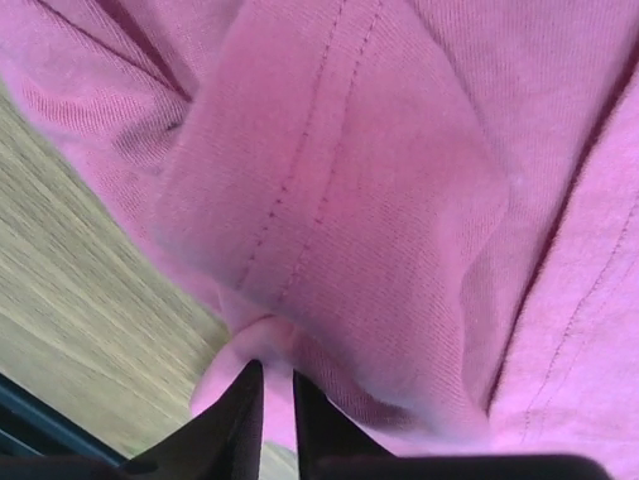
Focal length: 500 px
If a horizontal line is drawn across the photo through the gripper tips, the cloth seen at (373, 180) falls above it.
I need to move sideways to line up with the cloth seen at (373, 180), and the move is 0.021 meters right.
